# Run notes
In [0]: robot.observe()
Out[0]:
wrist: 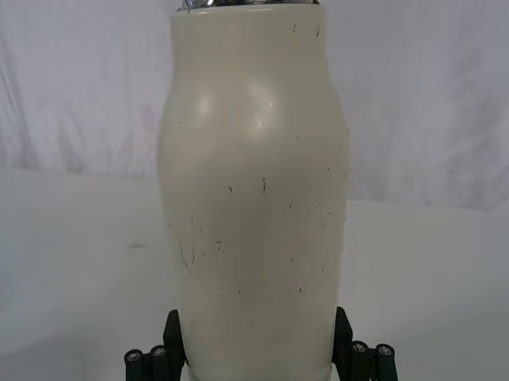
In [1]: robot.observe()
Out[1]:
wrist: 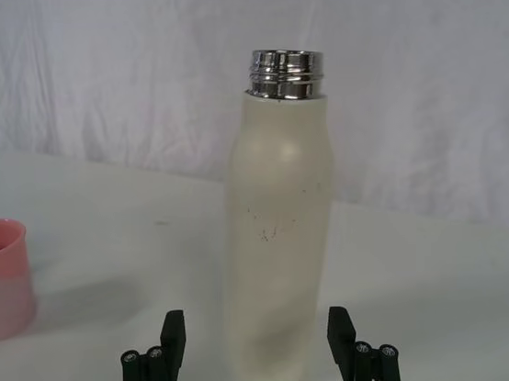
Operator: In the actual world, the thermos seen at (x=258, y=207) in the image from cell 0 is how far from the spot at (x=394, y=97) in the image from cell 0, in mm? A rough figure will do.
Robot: roughly 407 mm
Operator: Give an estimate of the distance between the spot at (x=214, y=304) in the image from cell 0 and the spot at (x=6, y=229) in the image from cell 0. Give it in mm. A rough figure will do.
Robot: roughly 425 mm
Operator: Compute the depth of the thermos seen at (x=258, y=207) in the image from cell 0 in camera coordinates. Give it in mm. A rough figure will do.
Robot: roughly 105 mm
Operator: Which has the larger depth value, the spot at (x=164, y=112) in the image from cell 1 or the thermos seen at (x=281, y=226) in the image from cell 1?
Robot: the spot at (x=164, y=112) in the image from cell 1
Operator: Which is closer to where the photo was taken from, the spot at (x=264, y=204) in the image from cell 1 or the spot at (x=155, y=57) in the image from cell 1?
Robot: the spot at (x=264, y=204) in the image from cell 1
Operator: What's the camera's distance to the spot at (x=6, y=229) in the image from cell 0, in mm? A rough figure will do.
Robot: roughly 431 mm
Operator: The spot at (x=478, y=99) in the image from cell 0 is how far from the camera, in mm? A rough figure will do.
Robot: roughly 431 mm
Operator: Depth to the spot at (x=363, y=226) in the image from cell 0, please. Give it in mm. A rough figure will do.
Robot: roughly 402 mm
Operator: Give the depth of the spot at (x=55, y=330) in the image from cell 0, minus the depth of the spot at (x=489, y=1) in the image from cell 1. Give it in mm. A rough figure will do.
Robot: -209 mm
